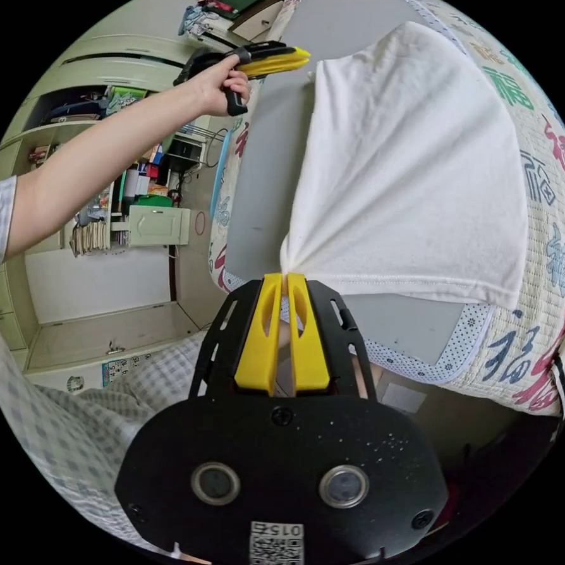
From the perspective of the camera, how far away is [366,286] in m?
0.206

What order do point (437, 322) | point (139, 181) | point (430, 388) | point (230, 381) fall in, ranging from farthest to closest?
point (139, 181) → point (430, 388) → point (437, 322) → point (230, 381)

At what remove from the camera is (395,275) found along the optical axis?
18.4cm

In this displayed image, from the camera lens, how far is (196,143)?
138.0 centimetres

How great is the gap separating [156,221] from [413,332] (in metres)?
2.083

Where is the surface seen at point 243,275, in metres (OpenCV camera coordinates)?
(-0.081, -0.015, 0.361)

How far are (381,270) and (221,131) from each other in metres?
1.884

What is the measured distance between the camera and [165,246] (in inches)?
80.84

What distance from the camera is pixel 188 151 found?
4.482 ft

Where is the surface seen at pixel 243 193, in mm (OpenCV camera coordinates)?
(-85, -188, 346)

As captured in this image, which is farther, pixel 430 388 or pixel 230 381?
pixel 430 388

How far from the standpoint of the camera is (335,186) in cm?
20.1

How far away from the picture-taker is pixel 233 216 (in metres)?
0.371

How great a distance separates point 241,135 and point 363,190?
1.220 feet

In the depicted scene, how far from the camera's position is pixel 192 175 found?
1.667 meters

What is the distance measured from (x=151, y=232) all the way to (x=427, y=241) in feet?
6.822

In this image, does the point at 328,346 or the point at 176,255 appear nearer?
the point at 328,346

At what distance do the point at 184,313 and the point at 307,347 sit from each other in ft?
8.283

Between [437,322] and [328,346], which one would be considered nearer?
[328,346]

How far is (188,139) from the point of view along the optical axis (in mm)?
1313

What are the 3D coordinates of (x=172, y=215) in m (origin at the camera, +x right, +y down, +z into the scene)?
(-1.164, -0.704, 1.600)

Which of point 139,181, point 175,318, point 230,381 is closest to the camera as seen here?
point 230,381

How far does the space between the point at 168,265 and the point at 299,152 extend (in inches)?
98.55
